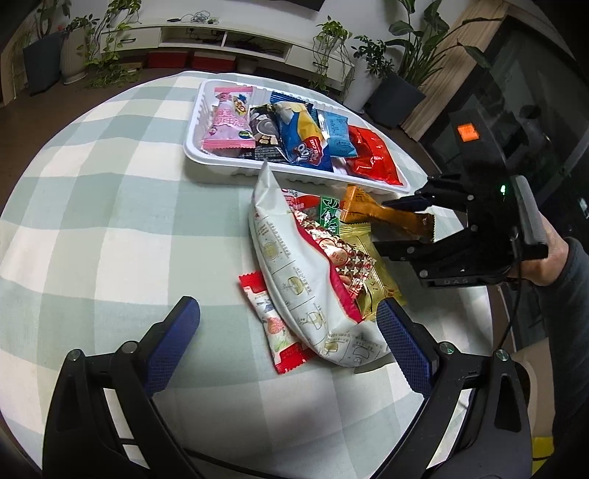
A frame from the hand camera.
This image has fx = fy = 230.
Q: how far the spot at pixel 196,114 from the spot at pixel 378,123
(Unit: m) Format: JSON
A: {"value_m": 2.203}
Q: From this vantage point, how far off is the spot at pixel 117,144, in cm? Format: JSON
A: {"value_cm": 17.3}
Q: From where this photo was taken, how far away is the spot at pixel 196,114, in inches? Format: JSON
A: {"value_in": 7.8}
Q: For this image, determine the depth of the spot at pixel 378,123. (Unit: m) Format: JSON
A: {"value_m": 1.910}
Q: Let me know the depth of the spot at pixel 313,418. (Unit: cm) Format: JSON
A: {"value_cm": 11.9}
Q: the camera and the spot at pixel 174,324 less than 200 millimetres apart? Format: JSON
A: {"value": true}
